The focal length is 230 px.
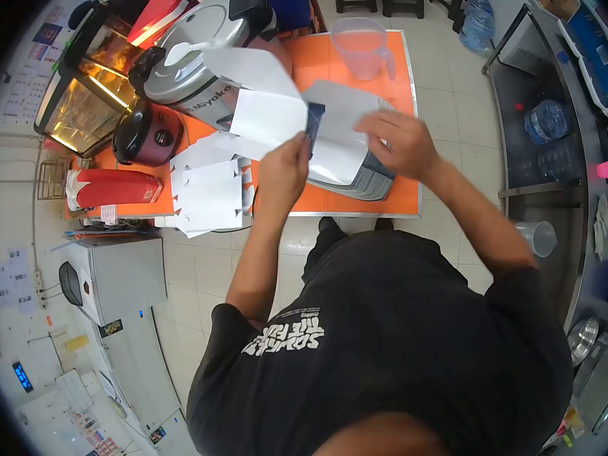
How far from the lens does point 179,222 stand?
32.61 inches

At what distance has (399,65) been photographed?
0.576 m

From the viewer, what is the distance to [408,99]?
575 millimetres

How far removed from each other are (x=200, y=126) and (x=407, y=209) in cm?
128.0

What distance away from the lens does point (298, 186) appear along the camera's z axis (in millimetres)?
347

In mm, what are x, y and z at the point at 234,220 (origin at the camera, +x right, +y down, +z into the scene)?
(-228, -24, 744)

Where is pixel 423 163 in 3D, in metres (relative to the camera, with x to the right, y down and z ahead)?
(0.150, -0.084, 0.262)

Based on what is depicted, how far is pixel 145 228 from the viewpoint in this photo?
1.871 metres

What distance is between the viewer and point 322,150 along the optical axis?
728 millimetres

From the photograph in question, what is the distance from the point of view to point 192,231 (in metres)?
0.807

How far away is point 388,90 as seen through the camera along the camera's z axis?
23.32 inches

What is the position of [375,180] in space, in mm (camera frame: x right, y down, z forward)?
(175, -117, 548)

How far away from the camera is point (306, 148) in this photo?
1.188 feet

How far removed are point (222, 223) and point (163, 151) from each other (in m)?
0.407
